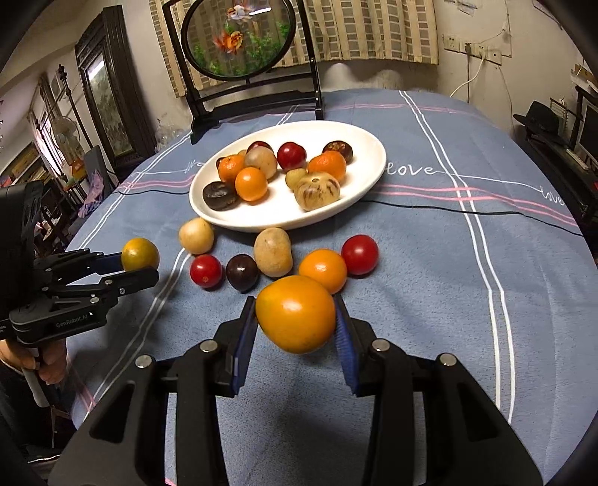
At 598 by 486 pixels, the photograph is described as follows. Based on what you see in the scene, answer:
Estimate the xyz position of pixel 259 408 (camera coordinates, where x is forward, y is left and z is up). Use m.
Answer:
(0.123, 0.024, -0.109)

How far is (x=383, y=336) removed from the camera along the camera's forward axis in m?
0.141

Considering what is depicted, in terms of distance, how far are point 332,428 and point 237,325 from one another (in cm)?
9.4

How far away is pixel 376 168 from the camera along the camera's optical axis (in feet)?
0.764

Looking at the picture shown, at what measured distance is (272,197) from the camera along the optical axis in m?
0.269

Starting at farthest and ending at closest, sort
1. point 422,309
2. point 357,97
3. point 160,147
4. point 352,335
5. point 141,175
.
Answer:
point 160,147 → point 357,97 → point 141,175 → point 422,309 → point 352,335

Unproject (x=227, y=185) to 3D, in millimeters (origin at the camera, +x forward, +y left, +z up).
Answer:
(263, 83, 71)

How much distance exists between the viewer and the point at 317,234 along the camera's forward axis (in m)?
0.219

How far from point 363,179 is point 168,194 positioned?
0.317m

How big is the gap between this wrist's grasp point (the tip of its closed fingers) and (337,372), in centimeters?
5.5

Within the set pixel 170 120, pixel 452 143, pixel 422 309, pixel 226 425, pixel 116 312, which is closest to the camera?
pixel 226 425

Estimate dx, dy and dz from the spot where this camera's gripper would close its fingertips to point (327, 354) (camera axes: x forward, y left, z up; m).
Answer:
(0.013, -0.020, -0.038)

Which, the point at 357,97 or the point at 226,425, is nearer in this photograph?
the point at 226,425

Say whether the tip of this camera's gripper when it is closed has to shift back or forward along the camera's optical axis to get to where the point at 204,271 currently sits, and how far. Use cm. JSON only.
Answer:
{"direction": "forward", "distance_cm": 6.0}

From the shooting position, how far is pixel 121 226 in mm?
322

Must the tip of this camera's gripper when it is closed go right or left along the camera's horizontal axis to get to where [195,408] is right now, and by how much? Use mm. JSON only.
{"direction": "left", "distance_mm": 28}

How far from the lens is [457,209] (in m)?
0.199

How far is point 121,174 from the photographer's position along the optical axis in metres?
1.482

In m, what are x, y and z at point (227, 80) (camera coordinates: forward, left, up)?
(0.462, 0.177, 0.422)

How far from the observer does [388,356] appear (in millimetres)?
68

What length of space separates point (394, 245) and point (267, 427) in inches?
6.93

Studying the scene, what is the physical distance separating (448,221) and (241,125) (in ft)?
1.651

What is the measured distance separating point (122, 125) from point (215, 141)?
1404 mm

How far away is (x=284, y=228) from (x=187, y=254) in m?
0.119

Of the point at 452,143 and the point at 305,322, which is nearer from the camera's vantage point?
the point at 305,322

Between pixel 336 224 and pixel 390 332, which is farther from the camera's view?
pixel 336 224

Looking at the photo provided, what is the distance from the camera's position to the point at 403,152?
288mm
